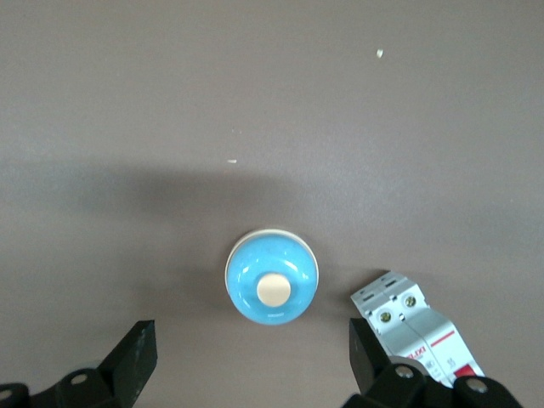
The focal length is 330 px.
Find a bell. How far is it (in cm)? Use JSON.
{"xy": [272, 276], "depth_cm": 19.3}
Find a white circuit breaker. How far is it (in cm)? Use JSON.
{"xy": [416, 326], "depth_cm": 18.4}
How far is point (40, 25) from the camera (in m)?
0.22
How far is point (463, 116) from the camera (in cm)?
23.1
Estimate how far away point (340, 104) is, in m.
0.23
